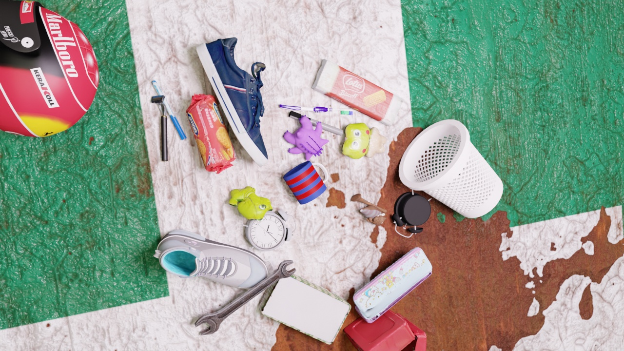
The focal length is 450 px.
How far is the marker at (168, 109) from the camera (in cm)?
98.7
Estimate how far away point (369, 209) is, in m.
1.097
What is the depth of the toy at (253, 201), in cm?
102.0
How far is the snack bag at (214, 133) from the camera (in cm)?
98.4
